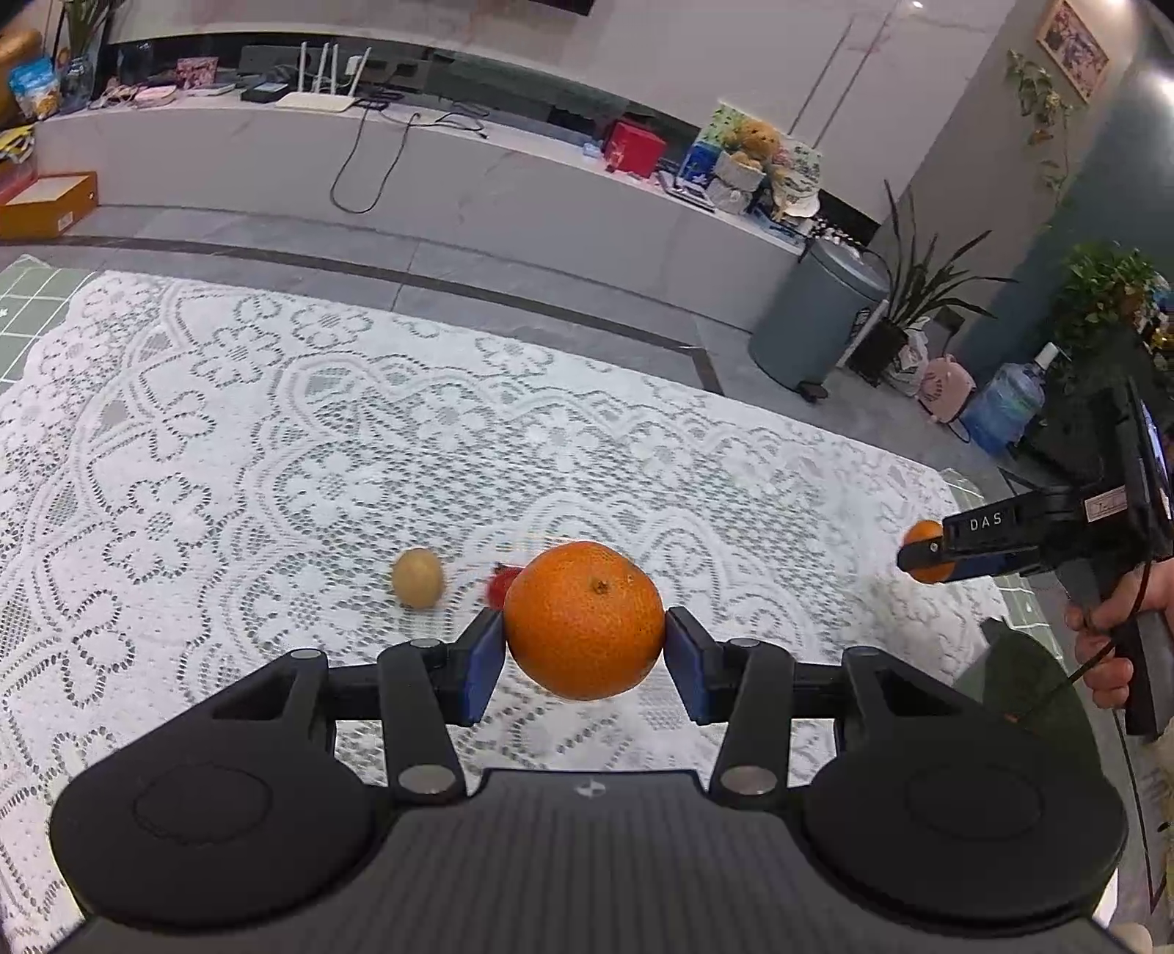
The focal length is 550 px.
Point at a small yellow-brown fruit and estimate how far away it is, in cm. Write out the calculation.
Location: (417, 574)
Edge pixels: (417, 548), (417, 608)
Apparent size = 608 - 548 = 60 px
Physical size ≈ 2.8 cm
Distance from the camera = focal length · physical size / apparent size = 550 · 2.8 / 60 = 25.7 cm
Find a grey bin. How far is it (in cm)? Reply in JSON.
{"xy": [800, 339], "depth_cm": 139.8}
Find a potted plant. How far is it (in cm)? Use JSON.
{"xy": [923, 286], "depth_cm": 156.9}
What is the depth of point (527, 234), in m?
1.34
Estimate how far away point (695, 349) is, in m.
1.43
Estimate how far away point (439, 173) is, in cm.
117.5
